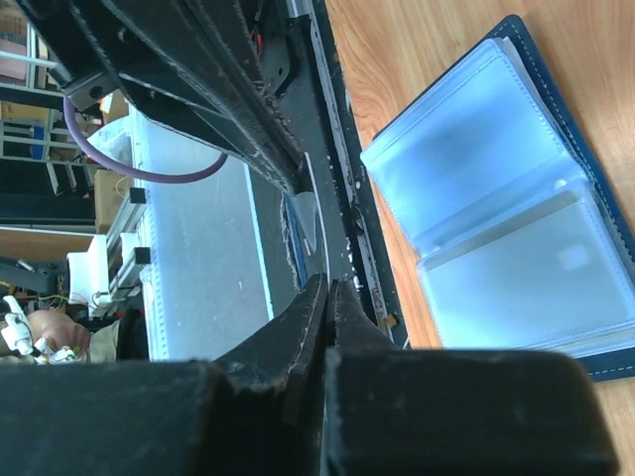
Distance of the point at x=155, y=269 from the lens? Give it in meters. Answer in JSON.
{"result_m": 0.714}
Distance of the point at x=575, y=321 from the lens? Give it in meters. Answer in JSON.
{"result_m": 0.163}
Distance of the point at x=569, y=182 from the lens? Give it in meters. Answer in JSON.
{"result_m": 0.164}
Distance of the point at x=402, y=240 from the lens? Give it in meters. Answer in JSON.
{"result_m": 0.255}
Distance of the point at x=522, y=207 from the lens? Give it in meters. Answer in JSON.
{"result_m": 0.180}
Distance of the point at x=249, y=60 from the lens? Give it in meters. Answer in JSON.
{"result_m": 0.146}
